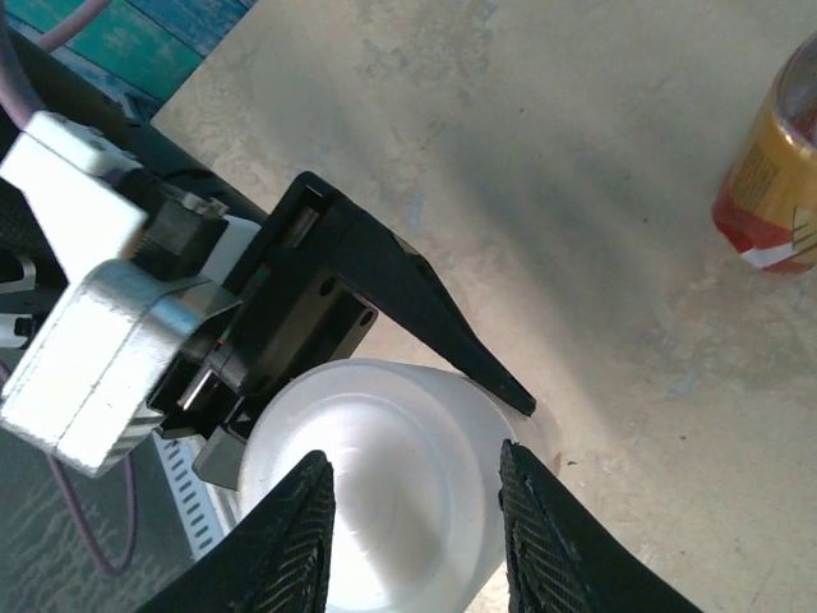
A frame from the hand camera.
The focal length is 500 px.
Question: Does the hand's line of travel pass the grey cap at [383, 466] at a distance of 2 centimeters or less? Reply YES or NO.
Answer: YES.

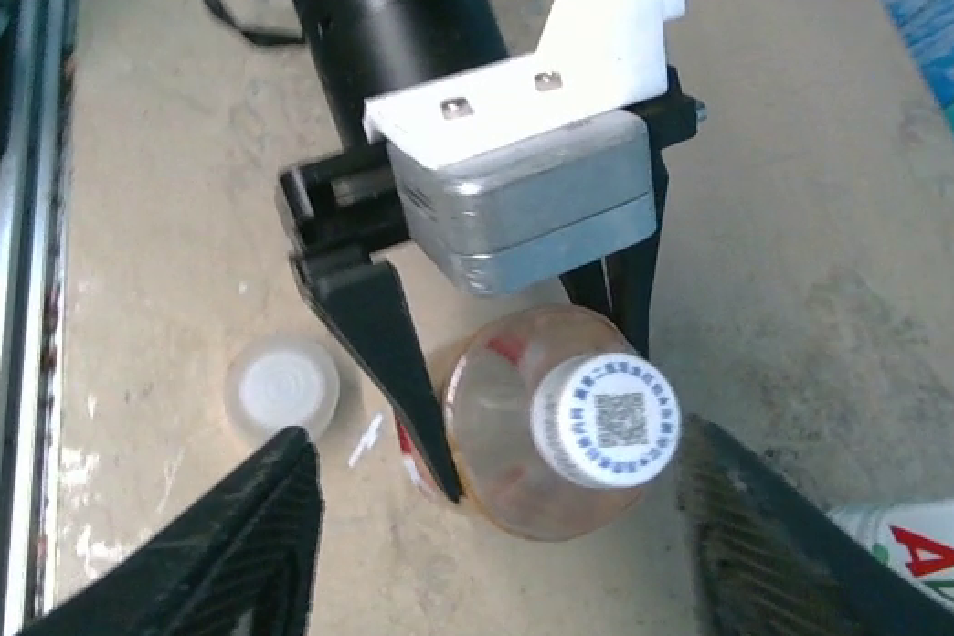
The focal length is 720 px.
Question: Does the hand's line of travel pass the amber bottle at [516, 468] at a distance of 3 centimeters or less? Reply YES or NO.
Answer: NO.

